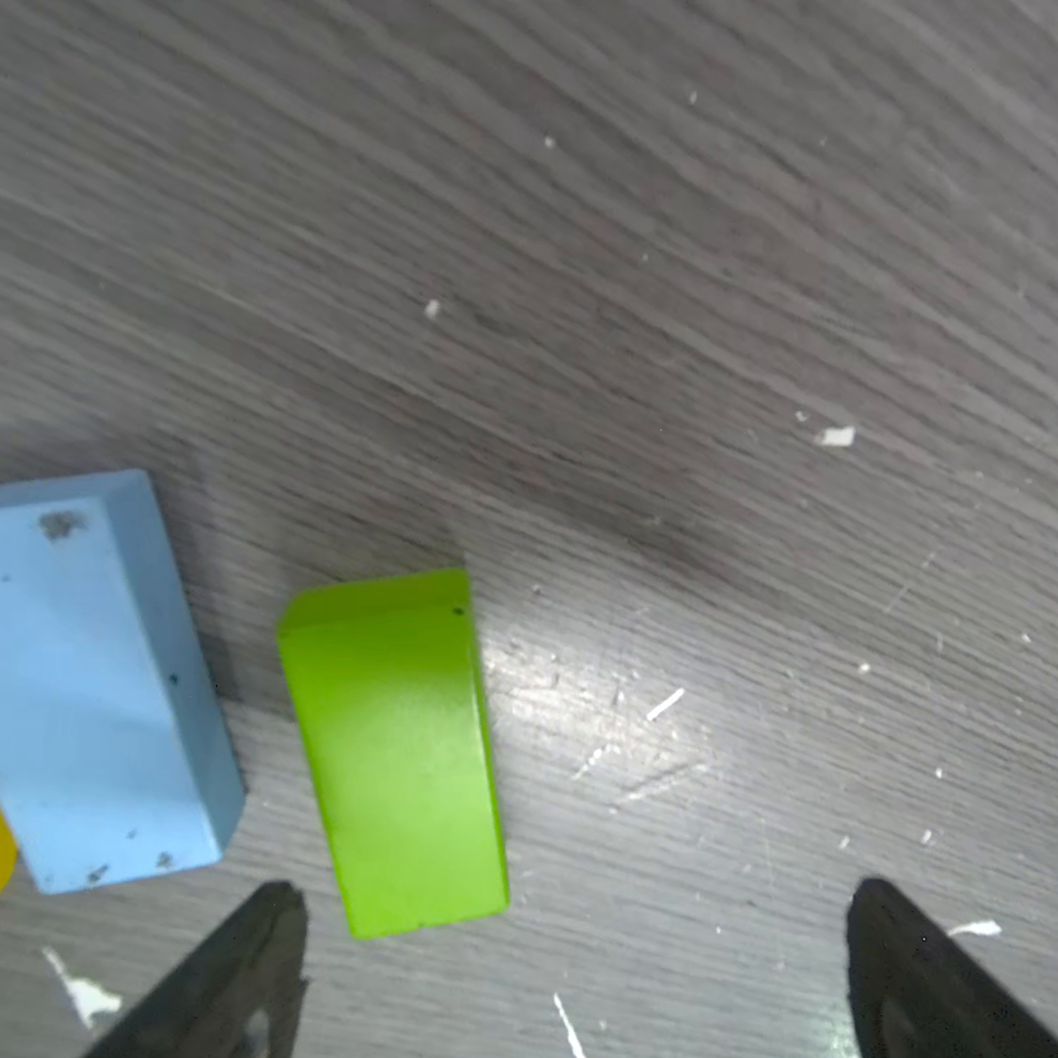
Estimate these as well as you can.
Question: If the image were mirrored left-to-right, which side would the light-blue brick located at <31, 570> be on relative to the green brick located at <377, 643>, right or left?
Answer: Right.

Question: Poking the light-blue brick located at <31, 570> so it drifts away from the green brick located at <377, 643>: left or right side, as the camera sees it?
Answer: Right.

